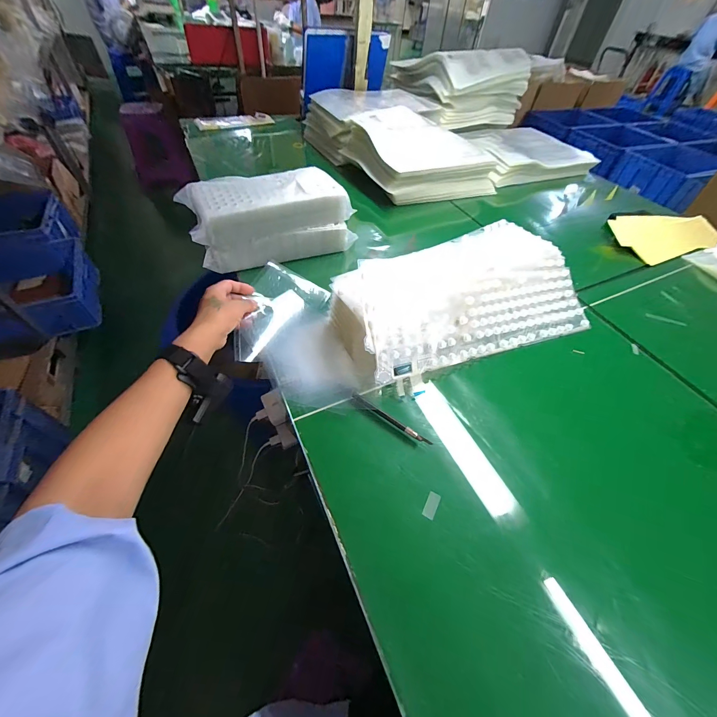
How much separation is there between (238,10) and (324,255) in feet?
5.53

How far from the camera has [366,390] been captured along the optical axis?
1.451 ft

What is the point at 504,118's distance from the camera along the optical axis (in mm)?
1065

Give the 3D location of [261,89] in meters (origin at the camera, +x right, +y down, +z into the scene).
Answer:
(-0.536, -1.478, 1.681)

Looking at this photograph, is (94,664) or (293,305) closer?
(94,664)

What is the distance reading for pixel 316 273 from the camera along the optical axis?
0.66m

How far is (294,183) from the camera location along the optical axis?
0.55 metres

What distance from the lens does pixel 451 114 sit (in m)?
0.99

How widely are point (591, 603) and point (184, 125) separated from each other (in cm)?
223.1

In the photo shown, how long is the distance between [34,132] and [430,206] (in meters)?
2.35

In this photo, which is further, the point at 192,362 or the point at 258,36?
the point at 258,36

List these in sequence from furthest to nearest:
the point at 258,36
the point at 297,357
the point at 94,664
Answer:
the point at 258,36
the point at 297,357
the point at 94,664

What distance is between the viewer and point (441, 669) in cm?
29.7

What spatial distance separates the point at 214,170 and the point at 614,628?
2121 millimetres

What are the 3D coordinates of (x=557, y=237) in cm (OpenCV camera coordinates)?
(54.5, -33.0, 83.7)

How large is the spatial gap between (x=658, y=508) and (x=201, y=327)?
1328 millimetres

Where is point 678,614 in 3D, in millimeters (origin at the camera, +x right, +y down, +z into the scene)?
(939, 751, 898)

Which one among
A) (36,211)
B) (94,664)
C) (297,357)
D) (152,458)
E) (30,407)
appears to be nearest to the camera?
(94,664)

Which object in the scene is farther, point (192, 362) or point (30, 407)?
point (30, 407)

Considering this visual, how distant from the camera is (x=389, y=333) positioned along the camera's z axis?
0.42 metres

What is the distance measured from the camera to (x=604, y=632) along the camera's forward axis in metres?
1.07

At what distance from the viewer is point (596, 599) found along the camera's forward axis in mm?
1096

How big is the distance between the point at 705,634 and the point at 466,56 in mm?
1777
